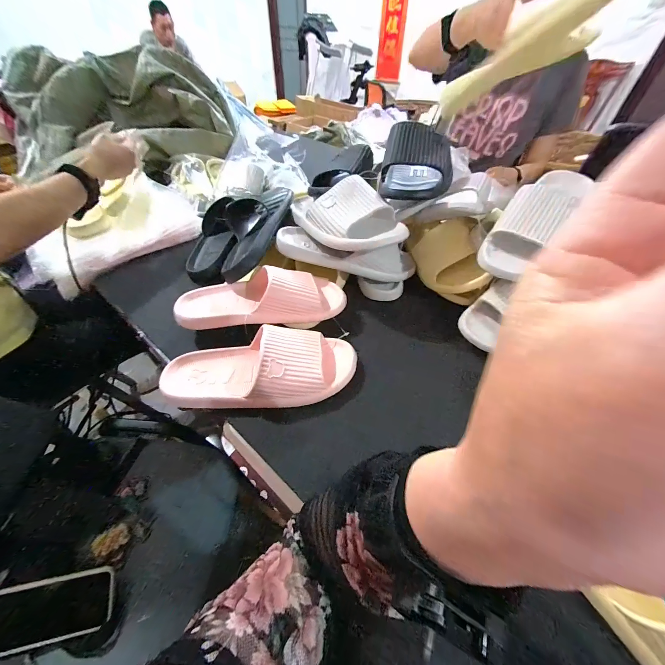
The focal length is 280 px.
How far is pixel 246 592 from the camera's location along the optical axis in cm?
18.2

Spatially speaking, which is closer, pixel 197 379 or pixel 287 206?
pixel 197 379

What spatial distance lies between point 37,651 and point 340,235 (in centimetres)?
81.2

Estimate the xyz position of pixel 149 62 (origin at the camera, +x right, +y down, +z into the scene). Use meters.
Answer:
(-0.513, -0.758, 0.784)

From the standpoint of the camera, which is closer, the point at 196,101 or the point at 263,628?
the point at 263,628

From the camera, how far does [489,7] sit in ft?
1.754

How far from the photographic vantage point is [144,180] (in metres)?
0.714

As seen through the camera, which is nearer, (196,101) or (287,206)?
(287,206)

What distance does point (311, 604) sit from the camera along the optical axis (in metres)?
0.182

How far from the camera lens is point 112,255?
568 mm

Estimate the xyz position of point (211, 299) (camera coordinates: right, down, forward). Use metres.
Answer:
(-0.192, -0.052, 0.441)

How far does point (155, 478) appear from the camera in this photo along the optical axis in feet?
1.968

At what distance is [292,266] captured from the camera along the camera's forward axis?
0.532 metres

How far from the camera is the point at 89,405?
67.2cm

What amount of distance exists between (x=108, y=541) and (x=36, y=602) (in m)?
0.113

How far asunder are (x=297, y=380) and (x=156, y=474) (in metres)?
0.498

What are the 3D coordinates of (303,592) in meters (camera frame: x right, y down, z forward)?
(-0.019, 0.172, 0.185)

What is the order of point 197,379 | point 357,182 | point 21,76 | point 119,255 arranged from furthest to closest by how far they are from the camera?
point 21,76 → point 119,255 → point 357,182 → point 197,379

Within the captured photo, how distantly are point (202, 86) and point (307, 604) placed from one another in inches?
52.39

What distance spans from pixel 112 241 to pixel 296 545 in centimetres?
67.3

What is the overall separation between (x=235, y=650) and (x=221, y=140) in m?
1.109

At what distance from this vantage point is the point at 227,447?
358mm

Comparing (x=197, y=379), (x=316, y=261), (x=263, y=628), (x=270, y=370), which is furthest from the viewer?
(x=316, y=261)
